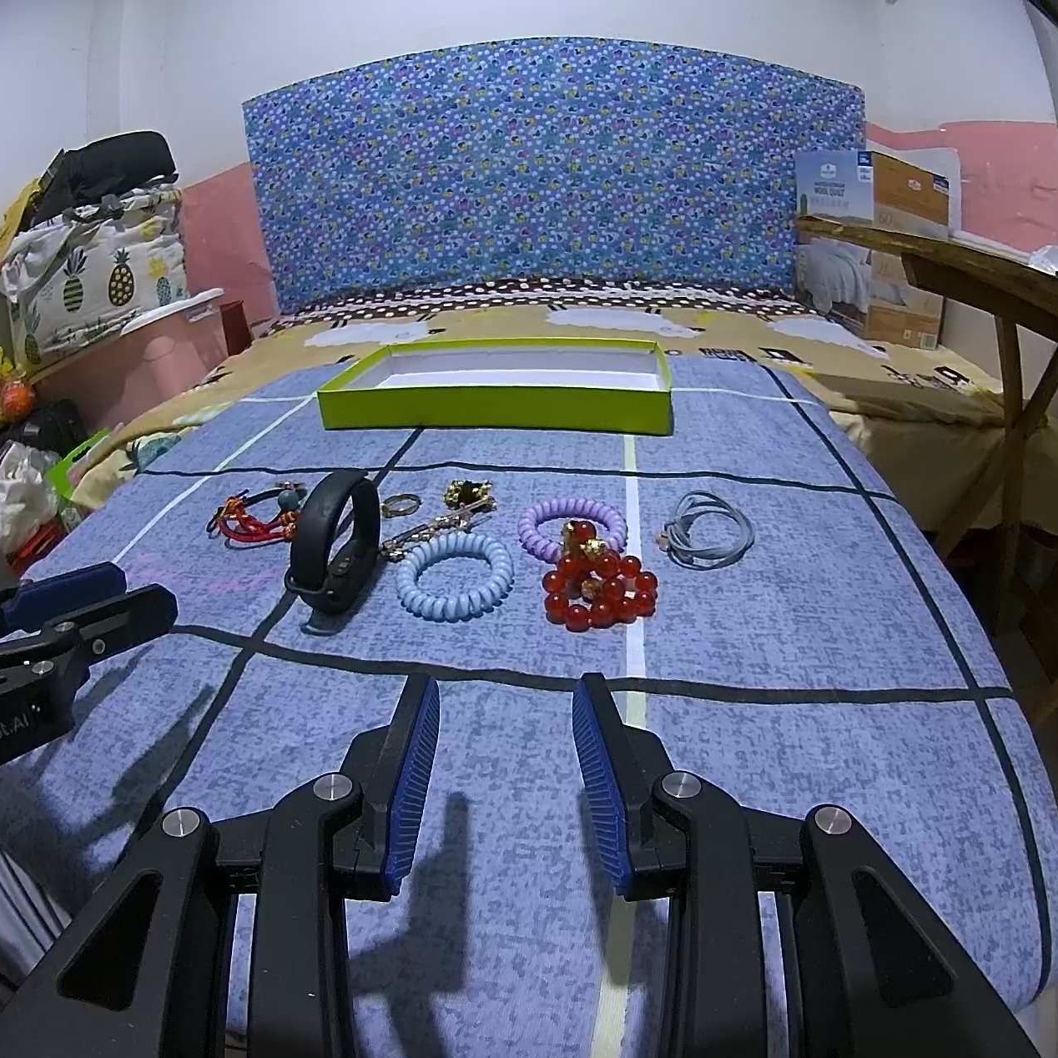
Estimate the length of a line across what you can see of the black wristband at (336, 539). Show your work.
Physical size ≈ 6.3 cm
Edge pixels: (320, 611), (353, 470)
Size in pixels = √((353 - 320)² + (611 - 470)²) = 145 px
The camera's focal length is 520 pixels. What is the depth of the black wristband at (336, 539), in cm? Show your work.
Distance from the camera = focal length × physical size / size in pixels = 520 × 6.3 / 145 = 22.6 cm
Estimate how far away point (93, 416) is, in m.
0.954
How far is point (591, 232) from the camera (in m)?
1.272
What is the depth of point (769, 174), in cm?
105.6
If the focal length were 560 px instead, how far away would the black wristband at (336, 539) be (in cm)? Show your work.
Distance from the camera = focal length × physical size / size in pixels = 560 × 6.3 / 145 = 24.3 cm
